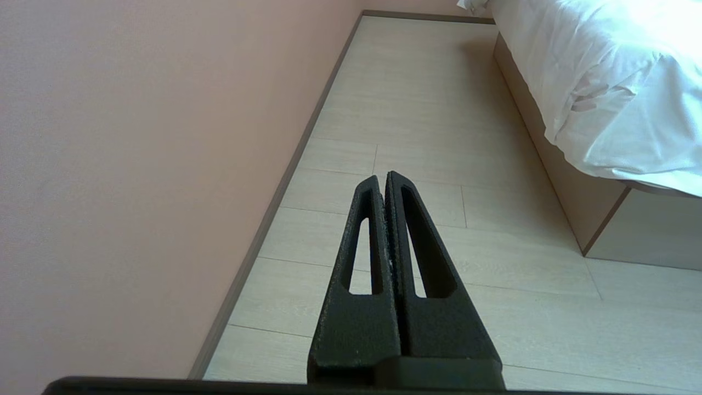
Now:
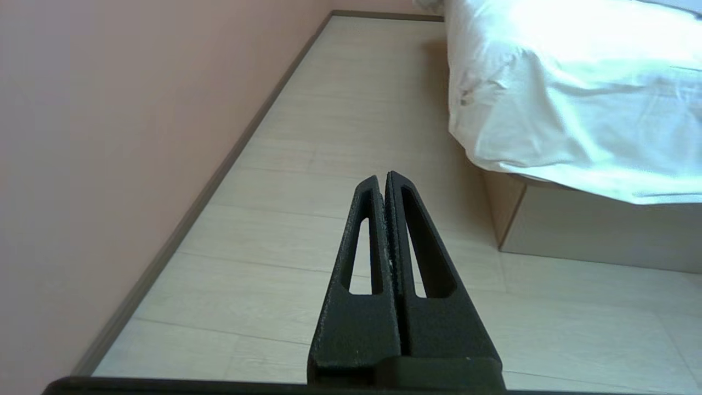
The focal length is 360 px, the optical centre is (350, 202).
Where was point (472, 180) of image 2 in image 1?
[541, 183]
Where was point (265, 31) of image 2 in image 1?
[321, 31]
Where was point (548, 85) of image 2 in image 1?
[685, 91]
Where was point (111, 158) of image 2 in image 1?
[220, 161]
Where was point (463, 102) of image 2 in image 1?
[574, 107]
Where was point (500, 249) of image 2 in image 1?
[585, 254]
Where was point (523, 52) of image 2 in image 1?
[660, 58]
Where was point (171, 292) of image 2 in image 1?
[262, 298]
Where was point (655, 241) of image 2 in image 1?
out of view
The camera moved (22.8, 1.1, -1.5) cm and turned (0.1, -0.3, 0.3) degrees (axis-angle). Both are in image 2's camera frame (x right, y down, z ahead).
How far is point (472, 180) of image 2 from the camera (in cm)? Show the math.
Match in image 1: (541, 183)
Lens distortion: small
Without the rotation = (541, 183) rotated by (-0.1, 0.3, -0.3) degrees = (543, 183)
Parallax in x = 543 - 472 = 71 px
Pixels from centre = 543 - 350 = 193 px
Depth = (focal length · move right - pixels from centre · move ahead) / parallax = (360 · 22.8 - 193 · (-1.5)) / 71 = (8208 - (-289.5)) / 71 = 8497.5 / 71 = 119.7 cm
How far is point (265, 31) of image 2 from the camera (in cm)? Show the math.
Match in image 1: (321, 31)
Lens distortion: small
Without the rotation = (321, 31) rotated by (-0.1, 0.3, -0.3) degrees = (322, 32)
Parallax in x = 322 - 265 = 57 px
Pixels from centre = 322 - 350 = -28 px
Depth = (focal length · move right - pixels from centre · move ahead) / parallax = (360 · 22.8 - (-28) · (-1.5)) / 57 = (8208 - 42) / 57 = 8166 / 57 = 143.3 cm
